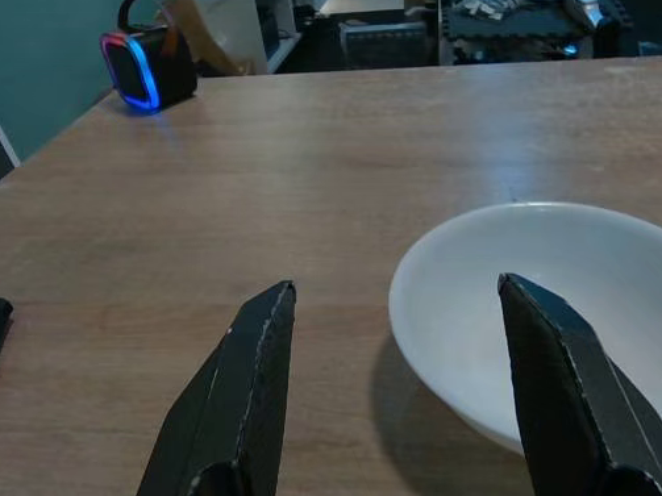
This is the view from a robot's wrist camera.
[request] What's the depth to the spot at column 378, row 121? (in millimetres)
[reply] About 500 millimetres.
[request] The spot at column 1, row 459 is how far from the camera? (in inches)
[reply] The depth is 10.4 inches.
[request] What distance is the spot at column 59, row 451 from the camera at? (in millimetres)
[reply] The camera is 261 millimetres from the spot at column 59, row 451.
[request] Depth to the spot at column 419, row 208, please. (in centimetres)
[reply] 37.9 centimetres or so.
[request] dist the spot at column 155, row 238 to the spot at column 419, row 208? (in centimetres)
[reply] That's roughly 19.0 centimetres.
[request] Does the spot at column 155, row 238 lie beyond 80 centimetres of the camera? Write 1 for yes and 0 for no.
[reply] 0
